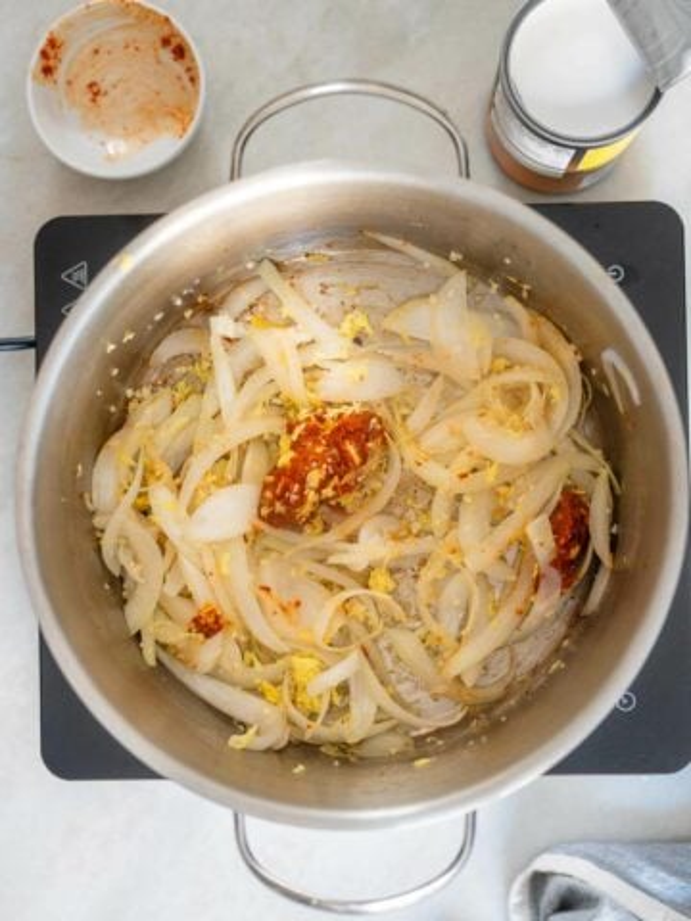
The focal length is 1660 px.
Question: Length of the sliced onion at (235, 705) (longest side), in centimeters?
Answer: I make the sliced onion at (235, 705) about 6.5 cm.

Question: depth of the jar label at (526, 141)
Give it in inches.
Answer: It's about 27.4 in away.

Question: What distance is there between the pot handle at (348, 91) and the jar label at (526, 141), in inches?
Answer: roughly 3.1 in

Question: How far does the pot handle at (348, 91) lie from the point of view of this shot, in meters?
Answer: About 0.684 m from the camera.

